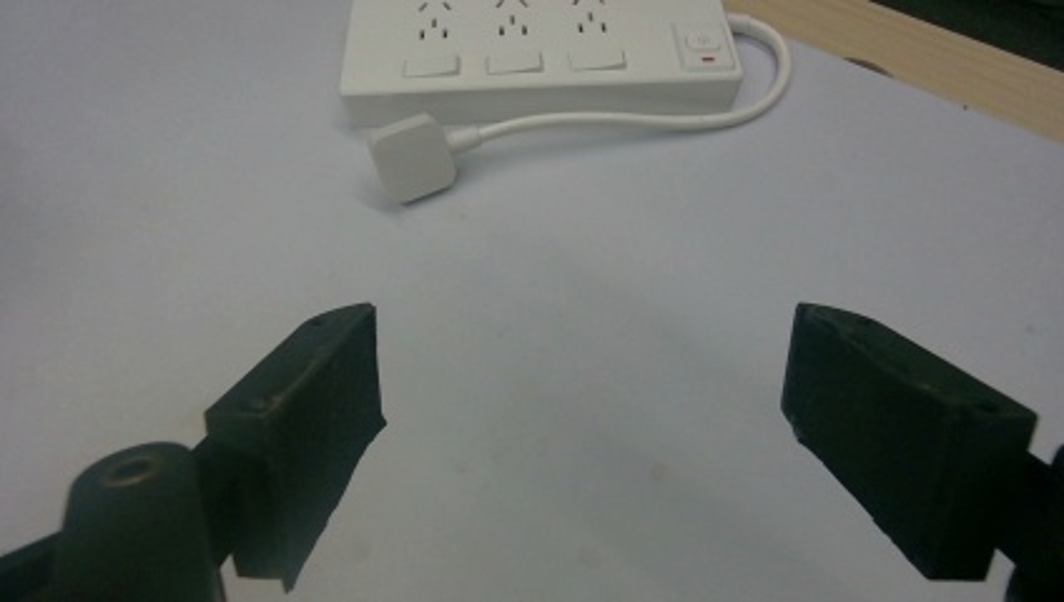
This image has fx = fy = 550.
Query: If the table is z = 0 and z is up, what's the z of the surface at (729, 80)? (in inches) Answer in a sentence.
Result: Measured up from the table, the surface at (729, 80) is at 0.8 in.
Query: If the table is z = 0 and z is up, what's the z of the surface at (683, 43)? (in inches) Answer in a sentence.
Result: The surface at (683, 43) is 1.0 in above the table.
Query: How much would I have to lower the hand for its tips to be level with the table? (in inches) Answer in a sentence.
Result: The fingertips are 4.9 in off the table.
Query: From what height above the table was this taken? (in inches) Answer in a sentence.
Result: The lens's height over the table is 9.0 in.
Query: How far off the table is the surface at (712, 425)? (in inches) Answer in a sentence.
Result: Measured up from the table, the surface at (712, 425) is at 0.0 in.
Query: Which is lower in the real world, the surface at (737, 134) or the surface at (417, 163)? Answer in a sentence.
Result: The one that's lower is the surface at (737, 134).
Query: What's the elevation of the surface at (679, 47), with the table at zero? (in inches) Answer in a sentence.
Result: The surface at (679, 47) is 1.0 in above the table.
